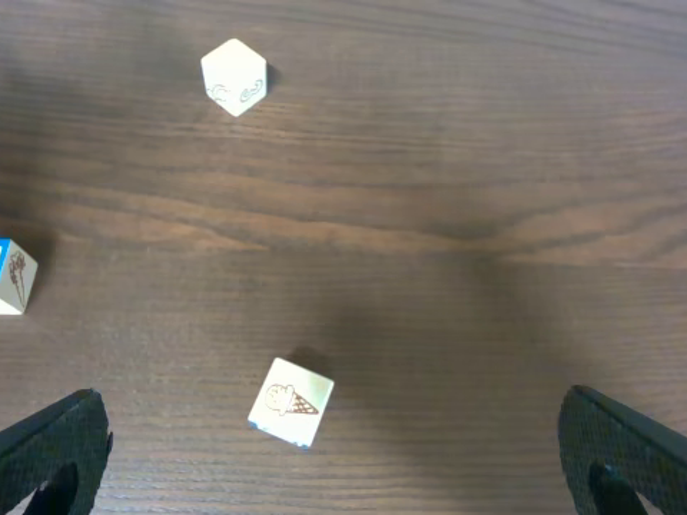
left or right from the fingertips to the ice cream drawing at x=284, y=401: Left.
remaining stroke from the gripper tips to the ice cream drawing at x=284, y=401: 90 mm.
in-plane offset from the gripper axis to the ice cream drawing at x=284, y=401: Left: 19 mm, then down: 74 mm.
